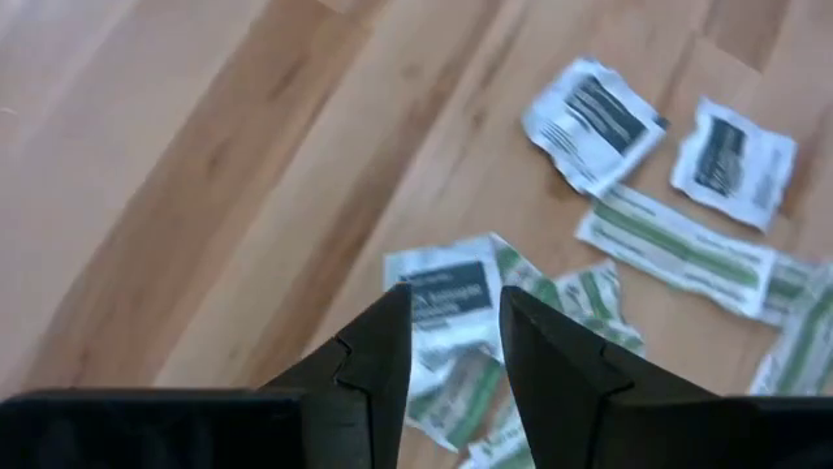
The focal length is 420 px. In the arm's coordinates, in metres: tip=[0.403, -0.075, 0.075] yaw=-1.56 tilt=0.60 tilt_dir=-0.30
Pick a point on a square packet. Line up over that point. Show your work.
Square packet: pixel (443, 289)
Where the gripper would land: (413, 318)
Offset right in the image: about 0.012 m
Offset up in the image: about 0.012 m
Image right, in the arm's axes = (cos(yaw), sin(yaw)) = (cos(-1.56), sin(-1.56)) = (0.011, -1.000)
Image up, in the arm's axes = (-sin(yaw), cos(yaw)) = (1.000, 0.011)
Move = offset right * image right + offset up * image up = 0.012 * (0.011, -1.000) + 0.012 * (1.000, 0.011) = (0.012, -0.012) m
New position = tip + move = (0.403, -0.075) + (0.012, -0.012) = (0.415, -0.087) m
Length of the move = sqrt(0.012^2 + (-0.012)^2) = 0.017 m
Lined up before the move (within 0.02 m)? 0.017 < 0.02, so yes
